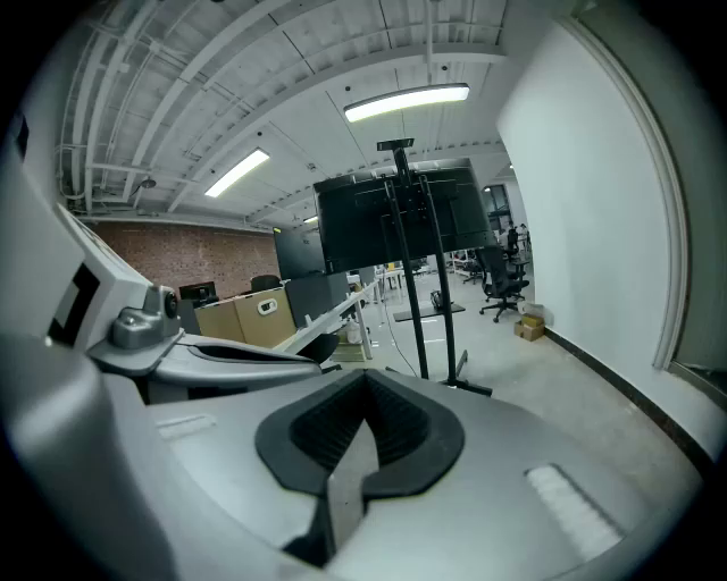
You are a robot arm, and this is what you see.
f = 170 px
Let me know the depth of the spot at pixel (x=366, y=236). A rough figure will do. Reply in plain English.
The spot at pixel (x=366, y=236) has a depth from the camera of 1.06 meters.
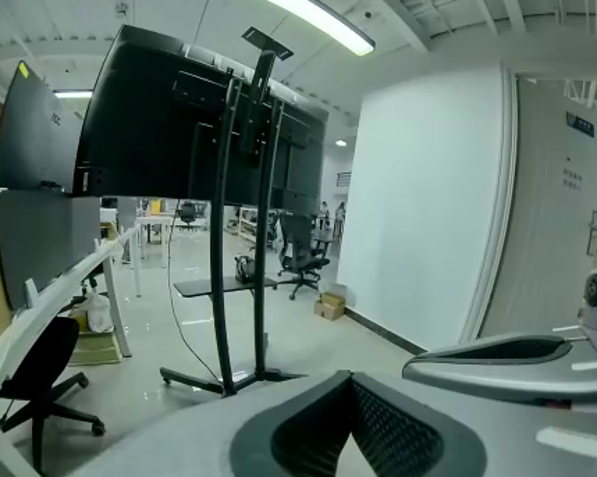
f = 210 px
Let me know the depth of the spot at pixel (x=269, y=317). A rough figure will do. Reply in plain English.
The spot at pixel (x=269, y=317) has a depth from the camera of 1.88 meters.
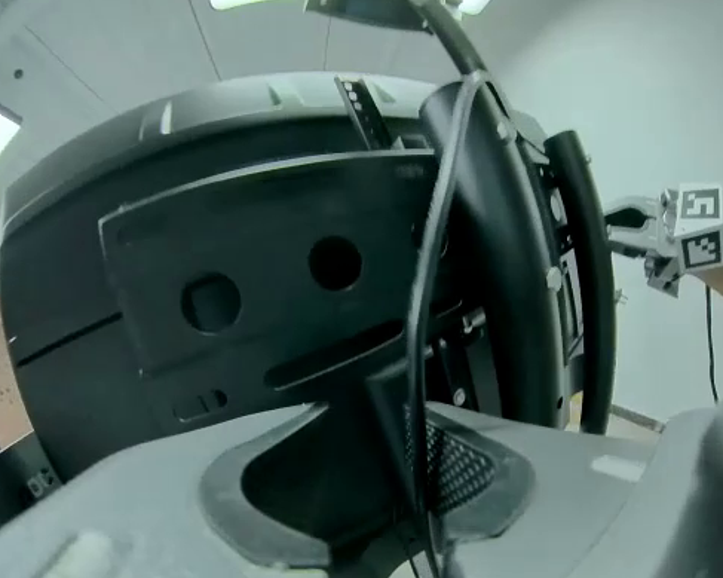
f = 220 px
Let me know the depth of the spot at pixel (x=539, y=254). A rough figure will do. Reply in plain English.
The spot at pixel (x=539, y=254) has a depth from the camera of 0.11 meters.
